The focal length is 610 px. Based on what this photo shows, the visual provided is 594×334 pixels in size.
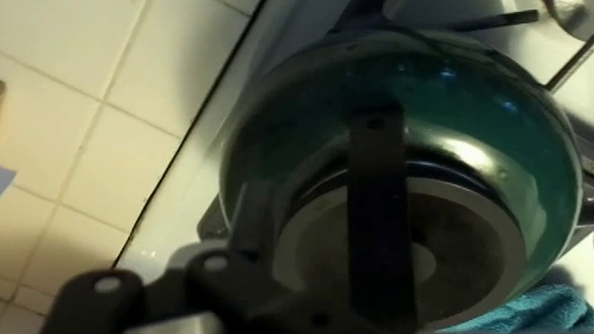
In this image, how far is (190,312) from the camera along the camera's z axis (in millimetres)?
115

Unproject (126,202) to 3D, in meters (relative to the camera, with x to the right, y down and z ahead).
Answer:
(-0.131, 0.027, 0.479)

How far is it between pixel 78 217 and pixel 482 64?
343 mm

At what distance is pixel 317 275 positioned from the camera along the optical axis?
1.068 feet

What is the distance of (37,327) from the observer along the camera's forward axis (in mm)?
565

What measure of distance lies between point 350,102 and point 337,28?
10.3cm

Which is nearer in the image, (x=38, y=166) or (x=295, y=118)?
(x=295, y=118)

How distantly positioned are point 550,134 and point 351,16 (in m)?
0.138

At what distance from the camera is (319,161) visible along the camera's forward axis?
0.295 metres

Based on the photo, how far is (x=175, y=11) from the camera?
0.378 m

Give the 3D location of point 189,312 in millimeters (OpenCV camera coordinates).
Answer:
(-20, 27, 115)

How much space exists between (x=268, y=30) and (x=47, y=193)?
0.228m

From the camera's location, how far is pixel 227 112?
0.423m

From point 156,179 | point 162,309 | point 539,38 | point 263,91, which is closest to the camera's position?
point 162,309

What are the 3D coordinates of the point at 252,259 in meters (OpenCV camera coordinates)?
(-0.009, 0.019, 0.127)

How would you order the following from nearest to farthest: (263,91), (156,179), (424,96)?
(424,96) → (263,91) → (156,179)

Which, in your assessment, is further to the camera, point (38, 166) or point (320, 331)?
point (38, 166)

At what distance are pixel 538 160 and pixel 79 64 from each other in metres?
0.294

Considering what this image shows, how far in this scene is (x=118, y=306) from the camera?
10.4 centimetres

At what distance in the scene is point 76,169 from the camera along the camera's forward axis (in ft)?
1.519

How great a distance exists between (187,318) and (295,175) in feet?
0.624

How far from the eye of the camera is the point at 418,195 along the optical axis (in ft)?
0.951

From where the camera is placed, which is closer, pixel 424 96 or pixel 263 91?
pixel 424 96
